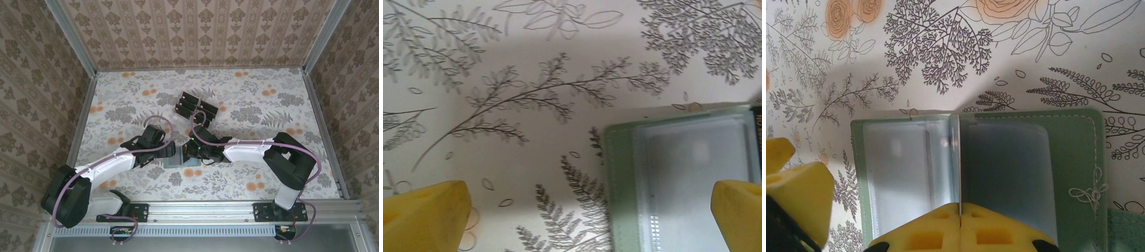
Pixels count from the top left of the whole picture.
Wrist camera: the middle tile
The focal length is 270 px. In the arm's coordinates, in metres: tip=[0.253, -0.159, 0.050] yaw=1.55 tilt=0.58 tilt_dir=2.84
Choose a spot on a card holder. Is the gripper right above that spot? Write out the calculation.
Card holder: at (621, 203)
Where the gripper would land: (586, 171)
Offset right in the picture ≈ 0.016 m
Offset up in the picture ≈ -0.016 m
Picture right, in the arm's axes = (cos(yaw), sin(yaw)) = (cos(1.55), sin(1.55)) = (0.021, 1.000)
Picture up, in the arm's axes = (-sin(yaw), cos(yaw)) = (-1.000, 0.021)
Move = offset right * picture right + offset up * picture up = 0.016 * (0.021, 1.000) + (-0.016) * (-1.000, 0.021) = (0.016, 0.016) m
Target = tip + move = (0.253, -0.159) + (0.016, 0.016) = (0.269, -0.143) m
Length of the move = sqrt(0.016^2 + 0.016^2) = 0.023 m
Lined up (within 0.02 m)? 0.023 >= 0.02, so no
